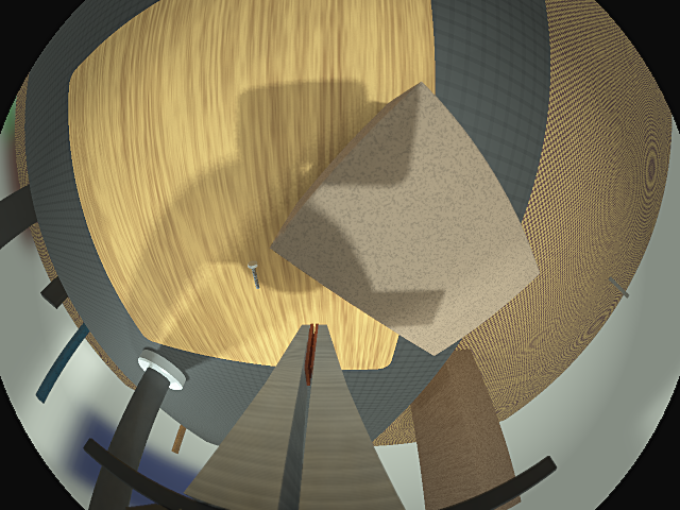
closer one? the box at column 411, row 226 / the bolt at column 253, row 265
The box
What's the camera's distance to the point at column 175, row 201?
5.0 in
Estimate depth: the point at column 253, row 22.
2.8 in
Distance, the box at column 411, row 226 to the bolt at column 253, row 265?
4.4 in
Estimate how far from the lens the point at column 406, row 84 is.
3.7 in
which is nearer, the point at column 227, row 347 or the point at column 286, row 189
The point at column 286, row 189
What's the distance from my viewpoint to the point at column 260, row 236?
5.6 in
